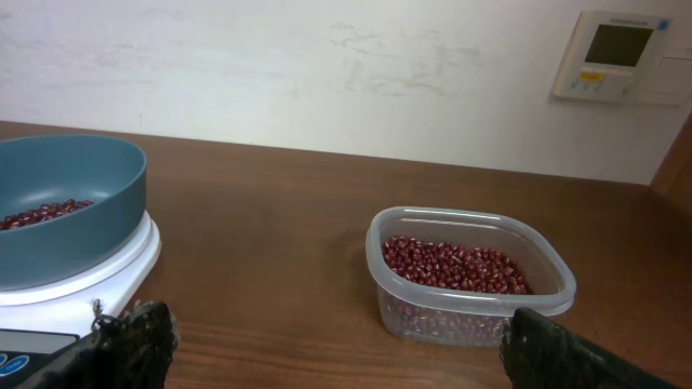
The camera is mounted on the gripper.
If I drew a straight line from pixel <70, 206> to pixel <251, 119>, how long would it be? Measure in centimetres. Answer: Measured in 3D, the distance from pixel <70, 206> to pixel <251, 119> is 31.5 centimetres.
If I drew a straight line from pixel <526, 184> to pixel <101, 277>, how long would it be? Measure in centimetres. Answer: Measured in 3D, the distance from pixel <526, 184> to pixel <101, 277> is 60.1 centimetres.
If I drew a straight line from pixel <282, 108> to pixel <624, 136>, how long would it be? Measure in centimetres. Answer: Measured in 3D, the distance from pixel <282, 108> to pixel <624, 136> is 59.3 centimetres.
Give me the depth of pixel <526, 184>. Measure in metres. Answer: The distance from the camera to pixel <526, 184> is 0.594 metres.
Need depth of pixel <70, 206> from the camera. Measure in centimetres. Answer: From the viewpoint of this photo, pixel <70, 206> is 33.8 centimetres away.
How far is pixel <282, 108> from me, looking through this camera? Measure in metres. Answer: Looking through the camera, pixel <282, 108> is about 0.589 metres away.
